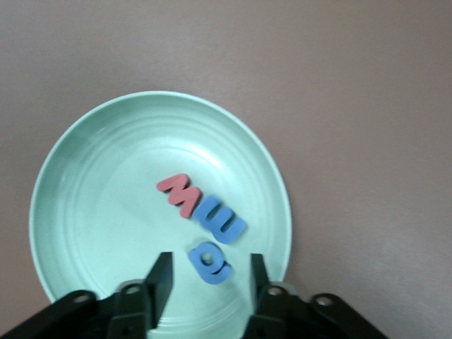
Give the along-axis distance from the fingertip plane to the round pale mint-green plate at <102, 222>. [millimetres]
Approx. 63 millimetres.
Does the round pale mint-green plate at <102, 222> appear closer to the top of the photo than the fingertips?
Yes.
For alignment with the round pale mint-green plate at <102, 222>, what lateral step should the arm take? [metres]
Left by 0.094 metres.
